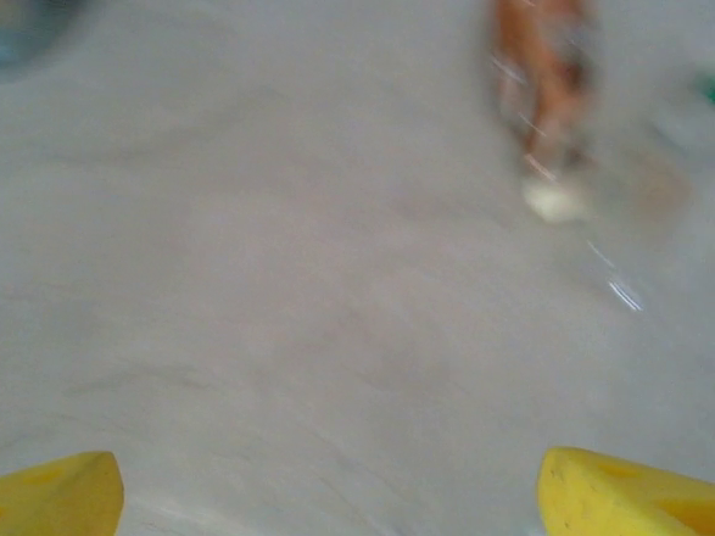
required lateral move for the white cap at pixel 556,201 ... right
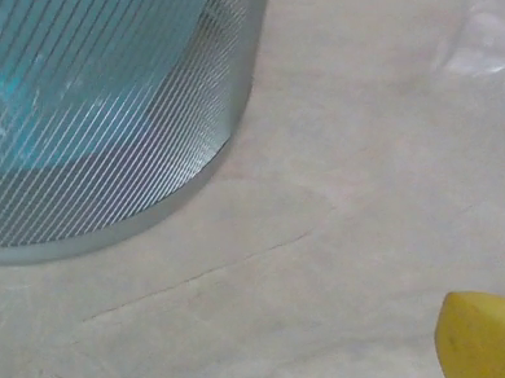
required lateral move for the bin at pixel 18,36 ... left
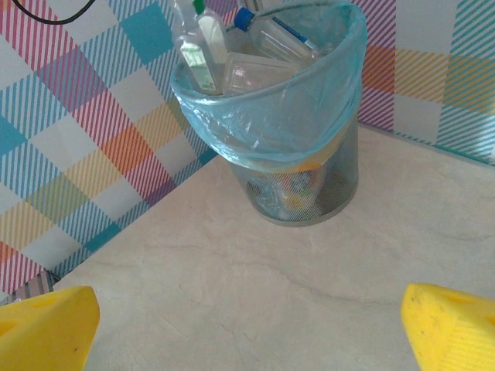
required lateral move for the green-capped bottle at pixel 199,38 ... left
